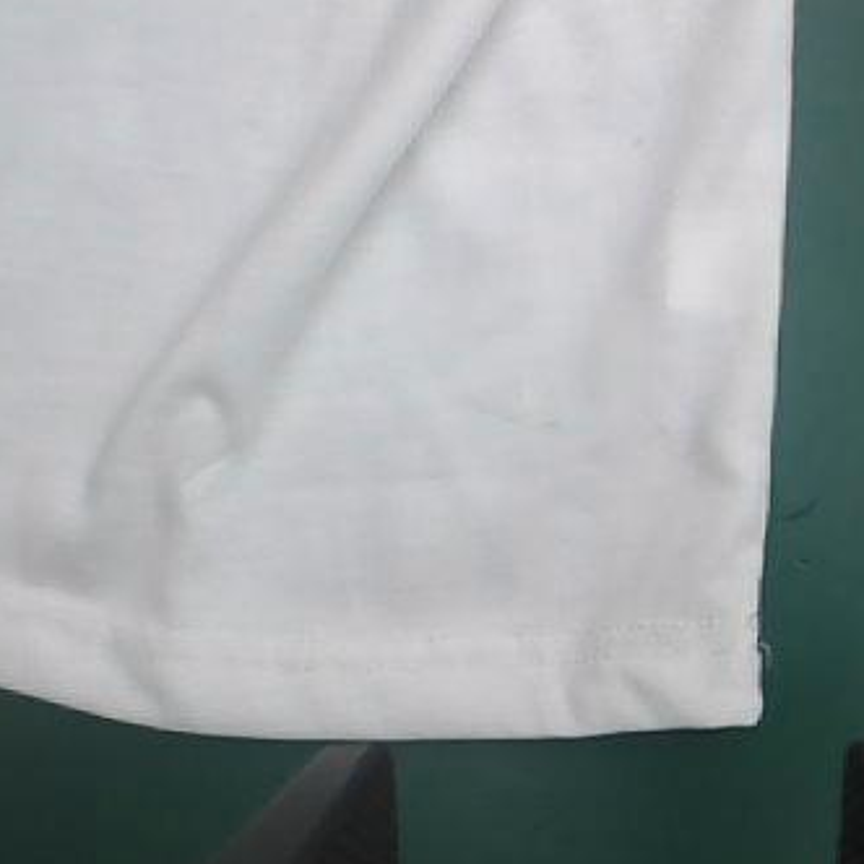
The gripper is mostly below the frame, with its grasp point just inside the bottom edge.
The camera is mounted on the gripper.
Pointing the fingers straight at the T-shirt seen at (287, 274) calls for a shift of 6.5 cm left and 2.2 cm up.
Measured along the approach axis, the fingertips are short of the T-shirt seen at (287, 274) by 16.4 cm.
